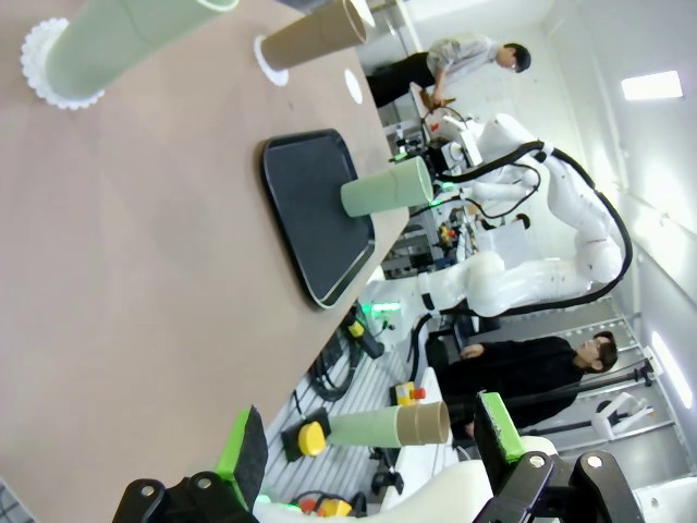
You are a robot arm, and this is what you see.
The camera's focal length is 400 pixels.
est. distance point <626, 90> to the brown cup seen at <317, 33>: 12 ft
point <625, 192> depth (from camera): 11 ft
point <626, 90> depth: 9 ft
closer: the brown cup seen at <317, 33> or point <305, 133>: the brown cup seen at <317, 33>
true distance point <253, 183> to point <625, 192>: 14 ft
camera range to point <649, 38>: 7 ft
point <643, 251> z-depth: 11 ft
